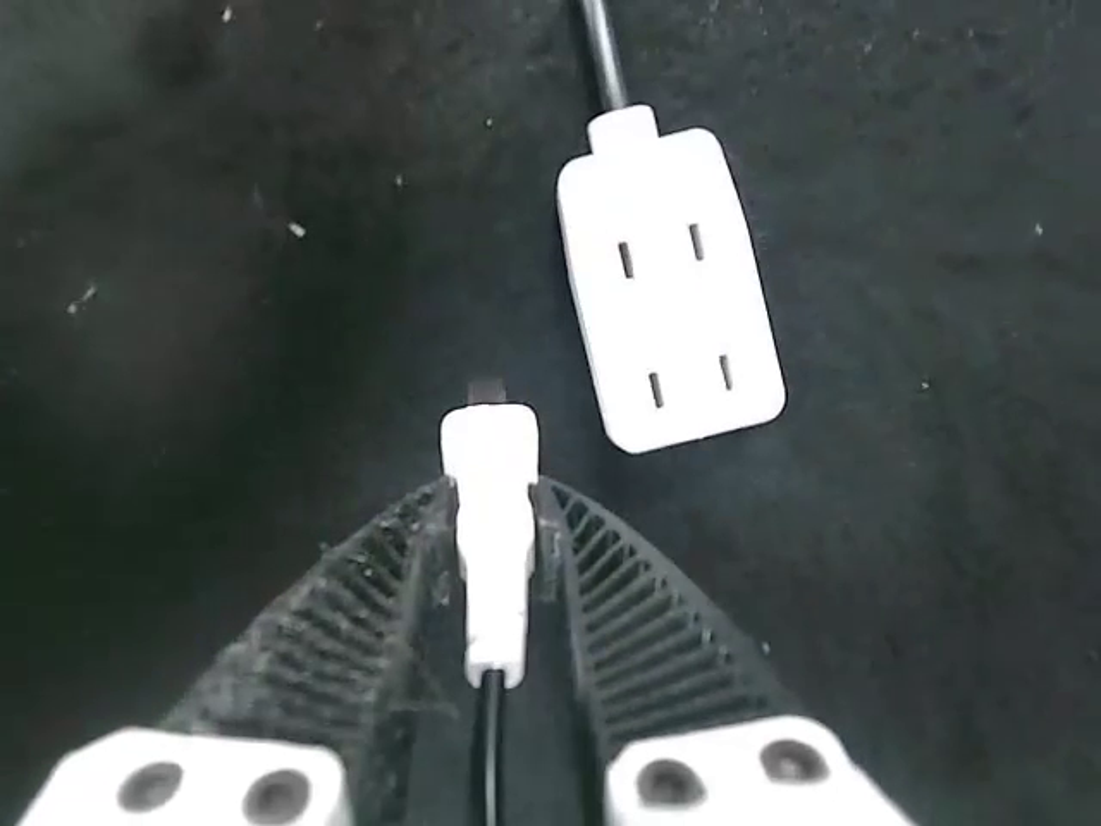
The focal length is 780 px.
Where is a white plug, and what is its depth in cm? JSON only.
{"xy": [491, 462], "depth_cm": 12.2}
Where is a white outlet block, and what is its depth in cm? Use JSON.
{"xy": [671, 293], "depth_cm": 13.0}
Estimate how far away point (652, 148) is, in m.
0.131
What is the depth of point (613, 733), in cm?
8.0
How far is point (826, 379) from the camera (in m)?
0.150
